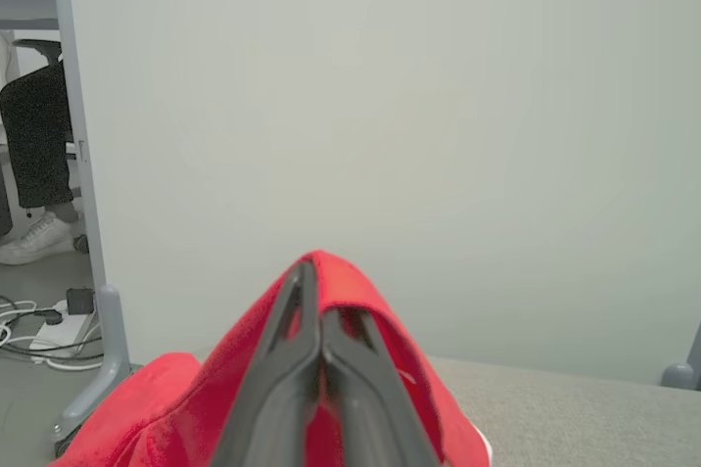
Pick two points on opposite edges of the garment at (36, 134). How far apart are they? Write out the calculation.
Real span: about 42.7 cm
Endpoints: (29, 73), (46, 205)
Span in the image = sqrt((46 - 29)^2 + (205 - 73)^2) = 133 px
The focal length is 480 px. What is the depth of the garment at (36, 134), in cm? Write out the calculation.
Depth = focal length * real span / span in the image = 480 * 42.7 / 133 = 154.1 cm
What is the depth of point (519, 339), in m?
0.746
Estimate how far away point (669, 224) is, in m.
0.651
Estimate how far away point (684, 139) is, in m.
0.616
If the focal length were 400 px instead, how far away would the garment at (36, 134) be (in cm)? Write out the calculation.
Depth = focal length * real span / span in the image = 400 * 42.7 / 133 = 128.4 cm
